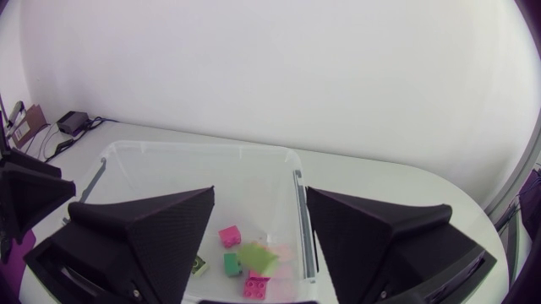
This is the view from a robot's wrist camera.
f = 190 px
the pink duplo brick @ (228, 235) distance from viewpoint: 11.0 inches.
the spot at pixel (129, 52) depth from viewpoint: 17.4 inches.
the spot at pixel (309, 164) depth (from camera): 18.5 inches.
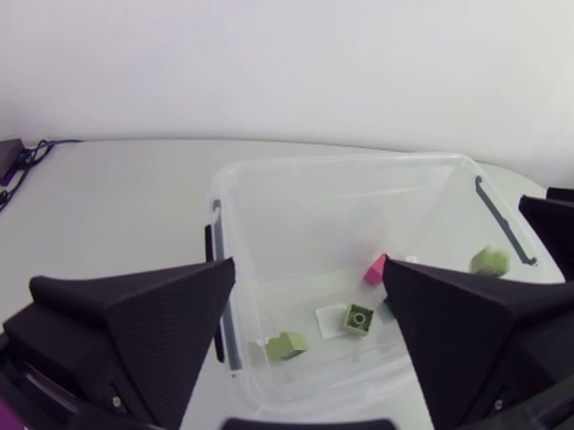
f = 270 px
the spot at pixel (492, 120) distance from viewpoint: 18.7 inches.
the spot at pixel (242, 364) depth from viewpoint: 5.0 inches.
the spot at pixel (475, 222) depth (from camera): 10.1 inches.
